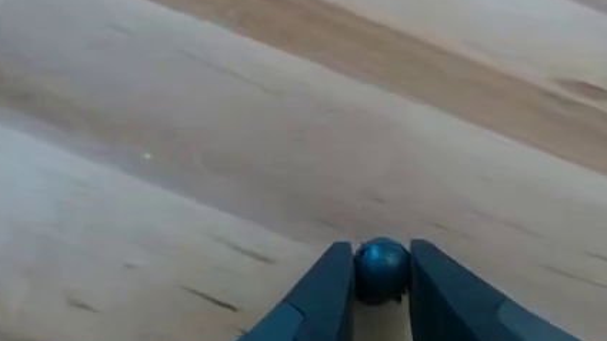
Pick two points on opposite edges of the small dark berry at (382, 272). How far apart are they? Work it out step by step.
True size ≈ 1.4 cm
Endpoints: (382, 238), (382, 303)
Size in pixels = 303 − 238 = 65 px
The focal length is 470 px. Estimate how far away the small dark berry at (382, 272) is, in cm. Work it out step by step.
Distance = focal length × true size / size in pixels = 470 × 1.4 / 65 = 10.1 cm
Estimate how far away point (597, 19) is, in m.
0.127
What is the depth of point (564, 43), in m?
0.125
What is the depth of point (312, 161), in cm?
11.7
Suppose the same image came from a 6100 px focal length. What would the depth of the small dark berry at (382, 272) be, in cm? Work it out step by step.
Distance = focal length × true size / size in pixels = 6100 × 1.4 / 65 = 131.4 cm
